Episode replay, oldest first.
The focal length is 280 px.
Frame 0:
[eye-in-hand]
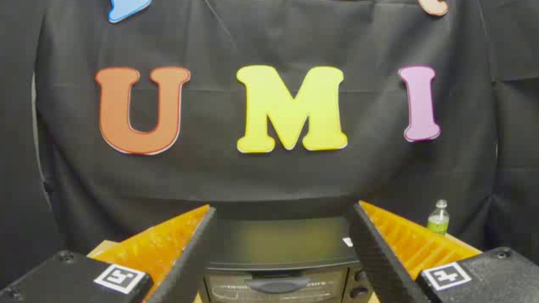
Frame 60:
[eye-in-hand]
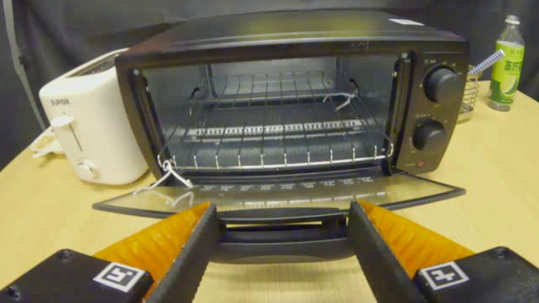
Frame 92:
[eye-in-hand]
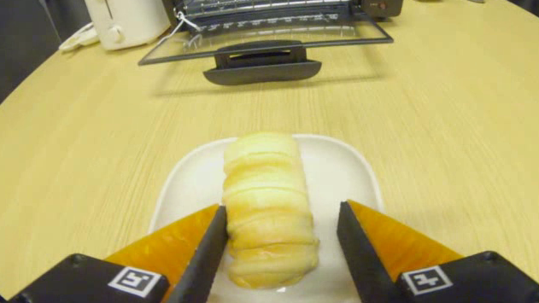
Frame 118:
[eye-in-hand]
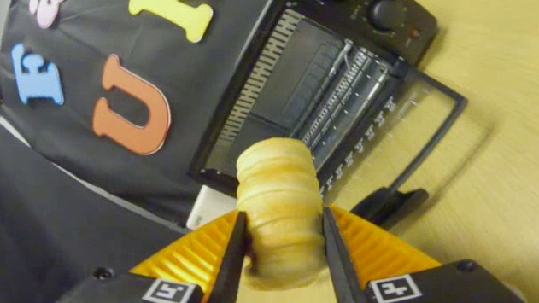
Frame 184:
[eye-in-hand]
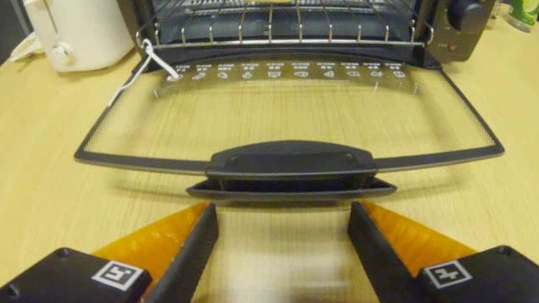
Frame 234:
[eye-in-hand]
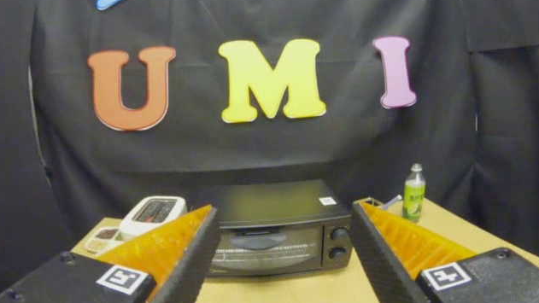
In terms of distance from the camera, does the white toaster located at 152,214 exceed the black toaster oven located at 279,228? yes
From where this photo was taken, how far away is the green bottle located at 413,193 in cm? 69.0 centimeters
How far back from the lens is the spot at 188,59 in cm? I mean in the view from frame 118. 68.2 centimeters
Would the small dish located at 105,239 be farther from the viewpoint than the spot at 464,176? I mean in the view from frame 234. no
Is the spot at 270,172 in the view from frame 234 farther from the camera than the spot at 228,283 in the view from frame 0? yes
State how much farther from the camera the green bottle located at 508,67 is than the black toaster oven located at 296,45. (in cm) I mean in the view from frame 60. 14.8 centimeters
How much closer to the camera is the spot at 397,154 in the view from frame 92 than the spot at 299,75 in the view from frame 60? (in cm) 29.3 centimeters
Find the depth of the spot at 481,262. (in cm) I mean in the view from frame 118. 11.8 centimeters
